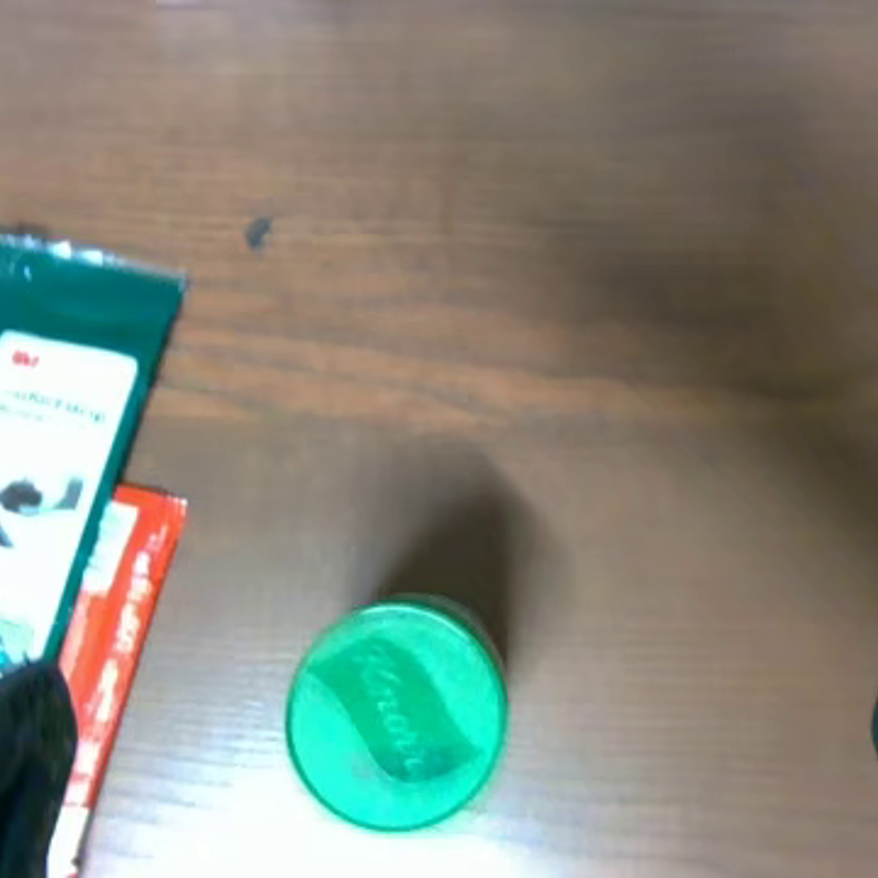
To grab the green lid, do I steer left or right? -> left
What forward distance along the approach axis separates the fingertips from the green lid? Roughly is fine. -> about 10cm
